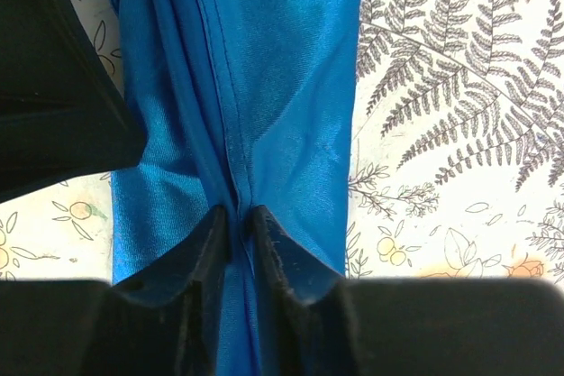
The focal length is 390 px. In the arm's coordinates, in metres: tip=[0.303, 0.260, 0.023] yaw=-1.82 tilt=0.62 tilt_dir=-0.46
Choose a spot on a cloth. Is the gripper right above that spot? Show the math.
Cloth: at (238, 14)
Spot straight below the gripper: (238, 213)
Error right in the image ≈ 0.001 m
Error up in the image ≈ 0.072 m
Image right, in the arm's axes = (cos(yaw), sin(yaw)) = (cos(-1.82), sin(-1.82)) = (-0.247, -0.969)
Image up, in the arm's axes = (-sin(yaw), cos(yaw)) = (0.969, -0.247)
Move = error right × image right + error up × image up = 0.001 × (-0.247, -0.969) + 0.072 × (0.969, -0.247) = (0.070, -0.019) m
New position = tip + move = (0.303, 0.260) + (0.070, -0.019) = (0.373, 0.241) m
Length of the move = √(0.070² + (-0.019)²) = 0.073 m
Lined up (within 0.02 m)? 0.073 ≥ 0.02, so no
